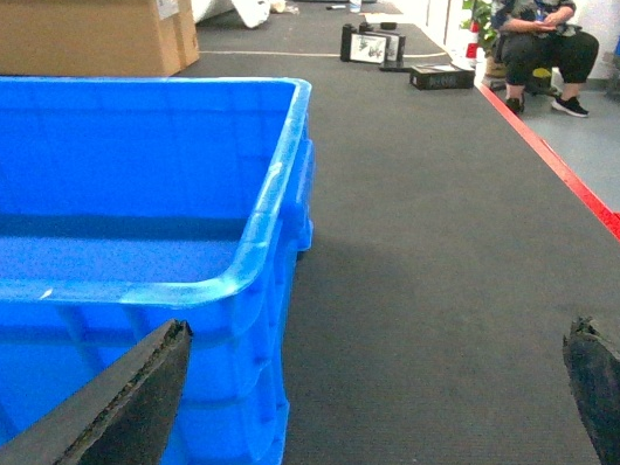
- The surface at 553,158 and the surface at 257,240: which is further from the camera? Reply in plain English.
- The surface at 553,158 is deeper.
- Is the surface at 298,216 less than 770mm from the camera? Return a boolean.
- True
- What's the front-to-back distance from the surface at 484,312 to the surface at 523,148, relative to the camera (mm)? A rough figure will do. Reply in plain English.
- Looks like 357mm.
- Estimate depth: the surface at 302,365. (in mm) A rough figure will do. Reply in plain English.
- The depth is 383mm.
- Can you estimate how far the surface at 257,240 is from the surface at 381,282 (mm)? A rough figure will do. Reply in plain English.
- My estimate is 268mm.
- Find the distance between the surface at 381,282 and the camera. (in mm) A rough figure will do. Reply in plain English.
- The depth is 476mm.
